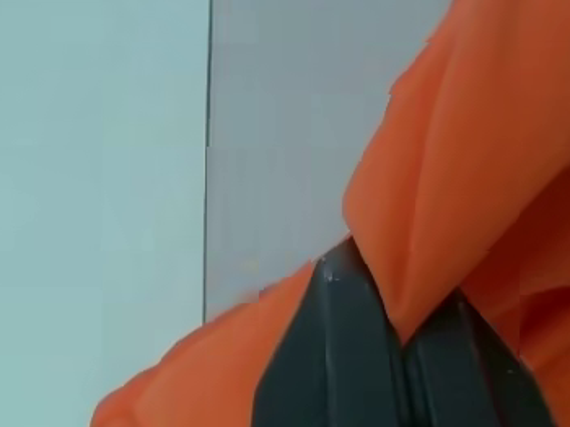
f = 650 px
Input: Range to the spot at pixel 100,168? (Unit: cm)
Output: That's 33.2 cm.
Input: Depth check: which is nearer the camera, the spot at pixel 77,268 or the spot at pixel 373,219?
Output: The nearer one is the spot at pixel 373,219.
Input: Judging by depth only, is the spot at pixel 429,144 nearer to the viewer than the spot at pixel 92,336?
Output: yes
Input: What's the distance to the spot at pixel 261,170 from the camera position? (Unit: cm)
Output: Roughly 28.1 cm from the viewpoint.
